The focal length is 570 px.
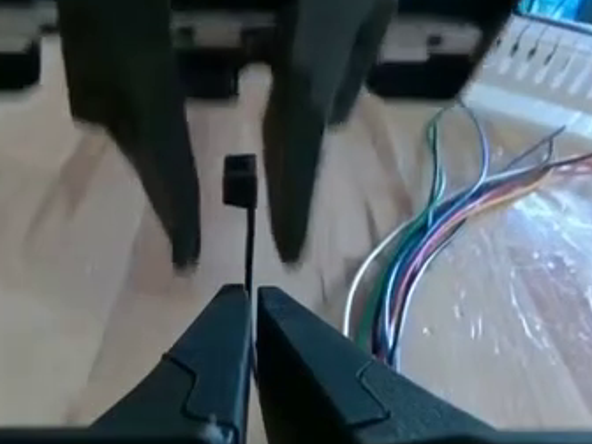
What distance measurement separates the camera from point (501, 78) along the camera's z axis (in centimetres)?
48.8

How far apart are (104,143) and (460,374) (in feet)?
0.63

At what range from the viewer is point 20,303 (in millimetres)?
188

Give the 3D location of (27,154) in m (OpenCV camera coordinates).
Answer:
(-0.128, -0.032, 0.258)

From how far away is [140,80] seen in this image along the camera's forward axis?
0.416ft

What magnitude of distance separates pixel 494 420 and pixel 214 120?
21.1cm

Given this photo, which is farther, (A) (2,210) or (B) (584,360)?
(B) (584,360)

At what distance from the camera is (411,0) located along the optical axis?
176 millimetres

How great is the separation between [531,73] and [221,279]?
36.4cm

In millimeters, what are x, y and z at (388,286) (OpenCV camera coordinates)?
(37, 27, 249)

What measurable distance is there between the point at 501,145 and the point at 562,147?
51 millimetres

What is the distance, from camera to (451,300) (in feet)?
0.84

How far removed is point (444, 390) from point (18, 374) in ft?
0.48

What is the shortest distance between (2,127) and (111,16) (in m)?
0.17

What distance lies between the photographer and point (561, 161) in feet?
1.32

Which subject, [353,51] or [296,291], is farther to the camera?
[296,291]

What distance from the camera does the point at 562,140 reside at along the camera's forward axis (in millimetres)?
434

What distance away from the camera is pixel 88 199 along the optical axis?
9.61 inches

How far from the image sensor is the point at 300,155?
0.14 metres

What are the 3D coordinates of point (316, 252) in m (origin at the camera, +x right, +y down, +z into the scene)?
(0.008, 0.013, 0.257)

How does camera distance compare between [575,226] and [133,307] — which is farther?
[575,226]

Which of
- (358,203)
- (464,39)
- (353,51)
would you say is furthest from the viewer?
(358,203)

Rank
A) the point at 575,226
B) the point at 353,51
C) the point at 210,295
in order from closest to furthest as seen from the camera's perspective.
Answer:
the point at 353,51, the point at 210,295, the point at 575,226
